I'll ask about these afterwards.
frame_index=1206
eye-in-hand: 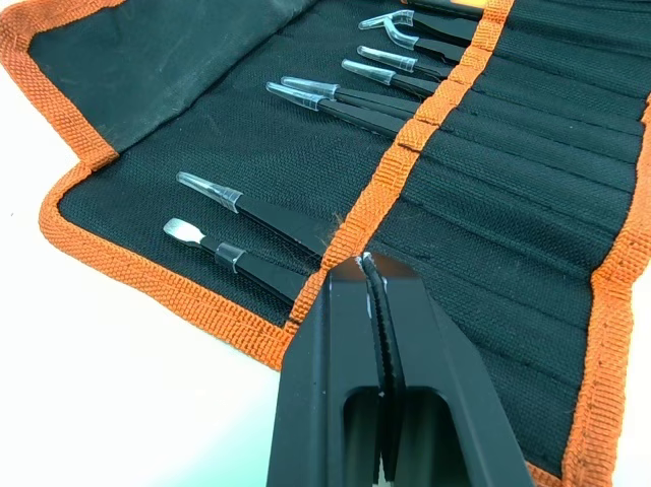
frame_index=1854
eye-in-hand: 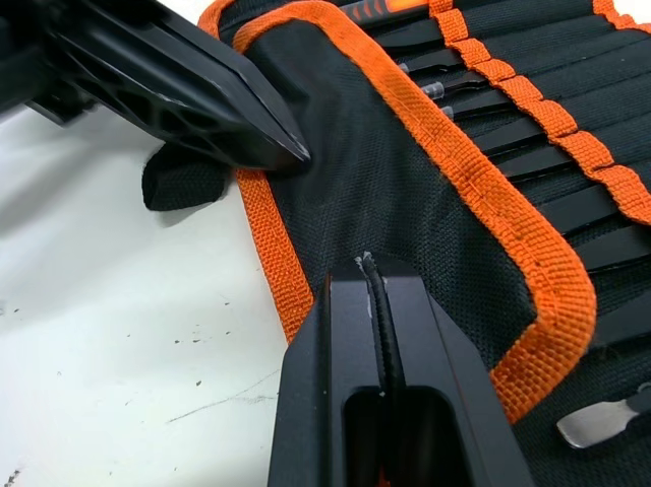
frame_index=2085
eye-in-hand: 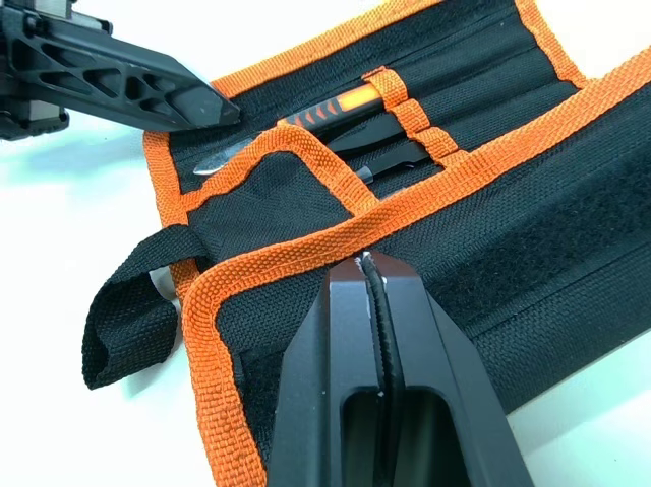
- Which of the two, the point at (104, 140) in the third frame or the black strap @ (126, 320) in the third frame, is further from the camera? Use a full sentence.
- For the point at (104, 140) in the third frame versus the black strap @ (126, 320) in the third frame, the deeper object is the point at (104, 140) in the third frame.
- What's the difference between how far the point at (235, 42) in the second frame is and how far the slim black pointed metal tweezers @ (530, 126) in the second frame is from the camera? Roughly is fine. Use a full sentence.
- Compared with the slim black pointed metal tweezers @ (530, 126) in the second frame, the point at (235, 42) in the second frame is farther from the lens by 4 cm.
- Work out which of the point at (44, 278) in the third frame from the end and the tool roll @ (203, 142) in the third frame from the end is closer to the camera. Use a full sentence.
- Looking at the point at (44, 278) in the third frame from the end and the tool roll @ (203, 142) in the third frame from the end, what sits nearer the lens is the point at (44, 278) in the third frame from the end.
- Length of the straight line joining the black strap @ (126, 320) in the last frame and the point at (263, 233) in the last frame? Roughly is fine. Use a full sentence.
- Between the black strap @ (126, 320) in the last frame and the point at (263, 233) in the last frame, the distance is 5 cm.
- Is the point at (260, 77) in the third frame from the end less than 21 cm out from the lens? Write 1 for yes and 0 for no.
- 1
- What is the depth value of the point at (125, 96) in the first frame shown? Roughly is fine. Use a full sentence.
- From the lens, the point at (125, 96) in the first frame shown is about 15 cm away.
